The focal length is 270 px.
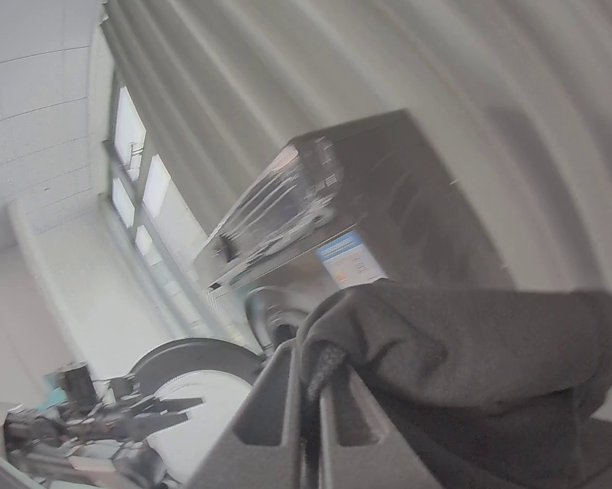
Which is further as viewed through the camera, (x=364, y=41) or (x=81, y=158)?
(x=81, y=158)

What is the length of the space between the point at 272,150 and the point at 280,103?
0.178m

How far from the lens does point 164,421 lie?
0.300m

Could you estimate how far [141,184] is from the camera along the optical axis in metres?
2.449

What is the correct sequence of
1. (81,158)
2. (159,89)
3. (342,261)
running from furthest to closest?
(81,158)
(159,89)
(342,261)

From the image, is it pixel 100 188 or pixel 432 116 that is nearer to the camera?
pixel 432 116

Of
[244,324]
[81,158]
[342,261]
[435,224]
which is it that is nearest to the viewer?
[342,261]

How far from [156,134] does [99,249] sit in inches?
117.17

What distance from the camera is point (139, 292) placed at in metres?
3.476

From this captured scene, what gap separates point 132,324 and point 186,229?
2020 mm

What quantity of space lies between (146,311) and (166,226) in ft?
5.374

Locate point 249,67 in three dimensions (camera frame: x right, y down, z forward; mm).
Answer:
(-209, -629, 814)

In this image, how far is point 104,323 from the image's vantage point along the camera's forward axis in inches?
118.68

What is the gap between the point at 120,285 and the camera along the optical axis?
333.3 cm

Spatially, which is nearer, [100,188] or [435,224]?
[435,224]

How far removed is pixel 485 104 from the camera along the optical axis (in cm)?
48.1

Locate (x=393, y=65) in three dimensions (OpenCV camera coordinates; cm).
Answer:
(21.0, -41.8, 52.3)

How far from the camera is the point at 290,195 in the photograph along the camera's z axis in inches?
13.07

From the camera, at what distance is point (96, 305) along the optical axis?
301.6 cm

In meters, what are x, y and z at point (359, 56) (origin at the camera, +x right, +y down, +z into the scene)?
(0.134, -0.461, 0.548)

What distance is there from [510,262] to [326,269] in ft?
1.675

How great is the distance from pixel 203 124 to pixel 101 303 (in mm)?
3348

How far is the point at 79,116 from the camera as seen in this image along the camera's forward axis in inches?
77.16
